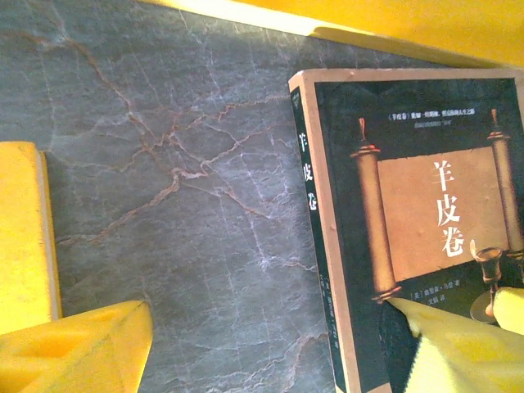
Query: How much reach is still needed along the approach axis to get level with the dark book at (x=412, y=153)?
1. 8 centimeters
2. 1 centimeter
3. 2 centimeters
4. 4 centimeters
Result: 1
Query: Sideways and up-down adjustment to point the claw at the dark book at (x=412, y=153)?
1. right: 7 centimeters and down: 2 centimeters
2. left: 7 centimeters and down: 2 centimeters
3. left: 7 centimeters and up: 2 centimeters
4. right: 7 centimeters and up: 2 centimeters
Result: 4
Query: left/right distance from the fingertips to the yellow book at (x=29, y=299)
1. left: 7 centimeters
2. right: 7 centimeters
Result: 1
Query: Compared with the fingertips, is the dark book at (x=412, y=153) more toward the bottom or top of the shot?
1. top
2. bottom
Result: 1
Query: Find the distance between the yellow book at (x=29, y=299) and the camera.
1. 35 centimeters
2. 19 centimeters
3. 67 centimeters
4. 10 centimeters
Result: 4
